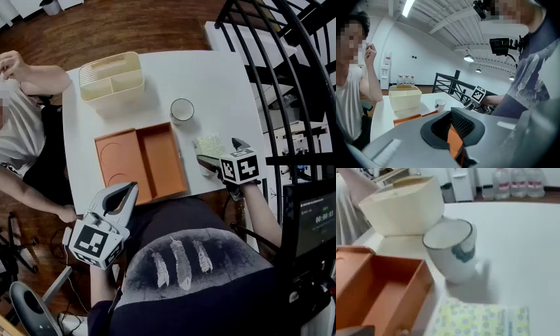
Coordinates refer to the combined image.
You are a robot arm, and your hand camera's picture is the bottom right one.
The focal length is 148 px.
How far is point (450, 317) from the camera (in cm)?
16.2
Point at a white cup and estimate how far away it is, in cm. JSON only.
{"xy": [450, 247], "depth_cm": 19.6}
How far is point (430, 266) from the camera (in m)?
0.30
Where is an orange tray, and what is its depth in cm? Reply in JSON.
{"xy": [375, 283], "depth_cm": 26.8}
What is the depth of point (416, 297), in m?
0.21
